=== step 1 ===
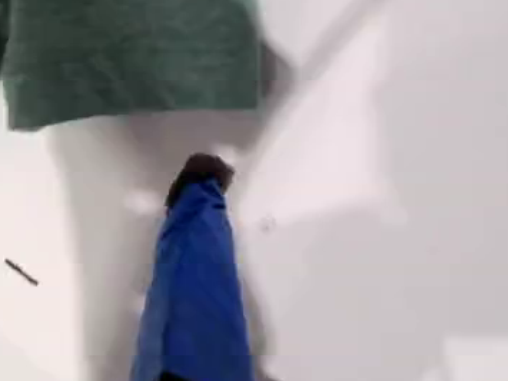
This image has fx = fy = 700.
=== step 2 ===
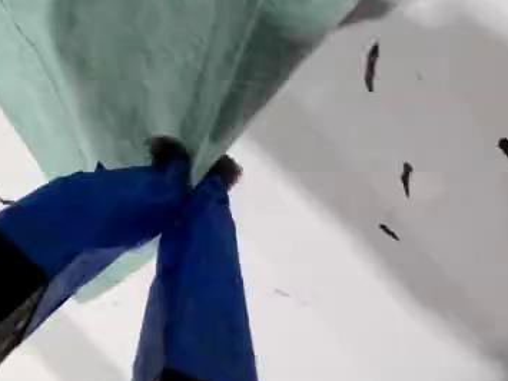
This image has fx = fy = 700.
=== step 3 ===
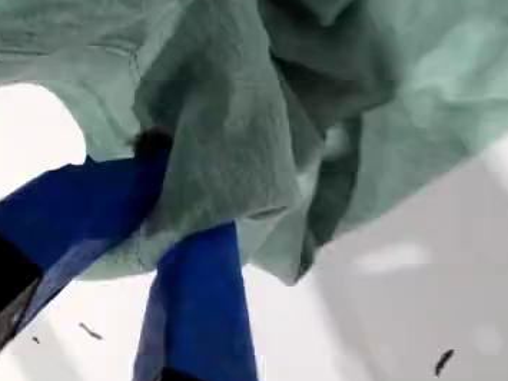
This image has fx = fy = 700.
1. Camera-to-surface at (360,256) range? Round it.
21 cm
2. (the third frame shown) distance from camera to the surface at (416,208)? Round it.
20 cm
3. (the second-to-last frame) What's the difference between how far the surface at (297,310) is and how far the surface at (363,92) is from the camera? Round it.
5 cm
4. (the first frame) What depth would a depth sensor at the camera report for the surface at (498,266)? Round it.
22 cm
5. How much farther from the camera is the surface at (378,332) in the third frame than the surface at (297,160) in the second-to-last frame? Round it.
4 cm
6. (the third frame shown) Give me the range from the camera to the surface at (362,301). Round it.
22 cm
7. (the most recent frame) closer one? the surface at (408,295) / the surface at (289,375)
the surface at (408,295)
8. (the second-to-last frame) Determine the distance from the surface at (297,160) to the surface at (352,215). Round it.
2 cm
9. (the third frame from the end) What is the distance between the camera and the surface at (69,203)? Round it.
24 cm
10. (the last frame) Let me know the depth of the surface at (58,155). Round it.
23 cm
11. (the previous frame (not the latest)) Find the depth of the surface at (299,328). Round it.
21 cm
